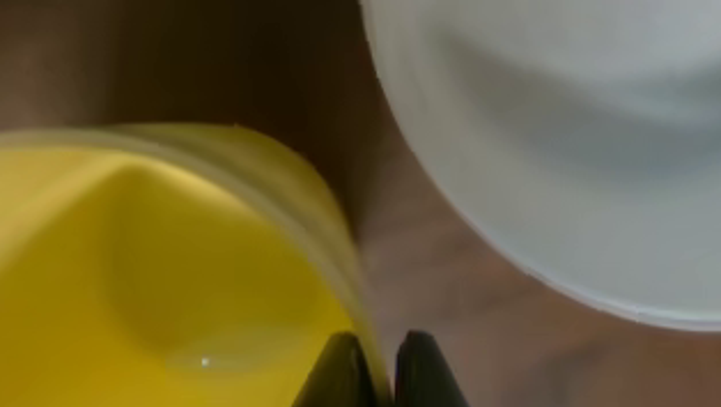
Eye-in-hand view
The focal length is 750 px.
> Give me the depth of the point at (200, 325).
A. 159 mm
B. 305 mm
A
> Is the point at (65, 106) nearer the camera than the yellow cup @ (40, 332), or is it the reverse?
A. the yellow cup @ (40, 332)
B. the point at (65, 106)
A
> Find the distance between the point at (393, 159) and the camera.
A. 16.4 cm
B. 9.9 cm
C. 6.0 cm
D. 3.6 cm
A
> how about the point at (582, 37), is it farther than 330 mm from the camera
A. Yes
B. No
B
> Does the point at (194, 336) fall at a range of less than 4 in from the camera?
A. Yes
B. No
B
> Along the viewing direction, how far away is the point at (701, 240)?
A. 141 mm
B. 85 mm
A
